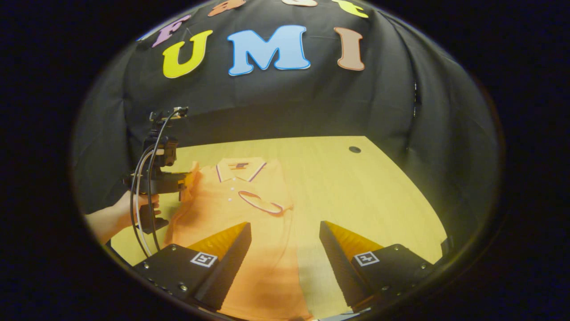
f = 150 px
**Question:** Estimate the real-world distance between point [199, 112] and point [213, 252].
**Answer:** ~0.67 m

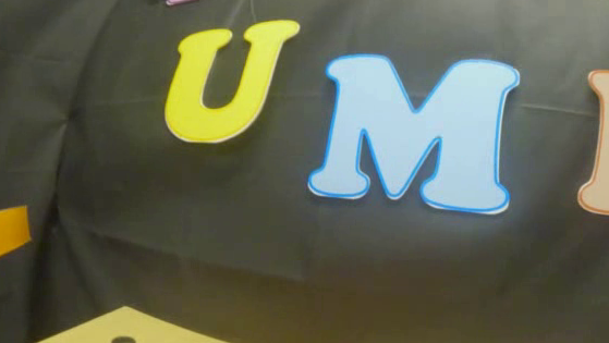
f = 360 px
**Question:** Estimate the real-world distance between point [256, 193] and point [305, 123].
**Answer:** ~0.17 m

